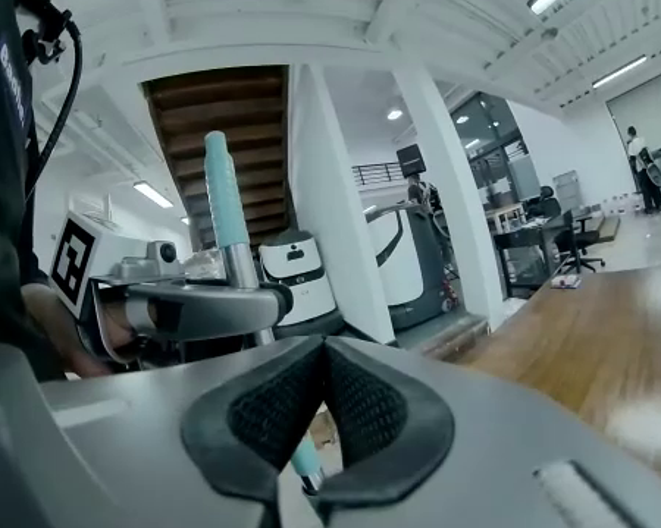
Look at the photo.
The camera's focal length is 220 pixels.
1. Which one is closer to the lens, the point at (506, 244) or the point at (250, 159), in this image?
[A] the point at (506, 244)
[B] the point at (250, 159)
[A]
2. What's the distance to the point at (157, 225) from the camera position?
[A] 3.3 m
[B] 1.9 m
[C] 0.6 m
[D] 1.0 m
[A]
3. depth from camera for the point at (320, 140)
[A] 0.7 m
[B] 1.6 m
[B]
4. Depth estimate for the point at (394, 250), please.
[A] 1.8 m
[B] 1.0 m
[A]
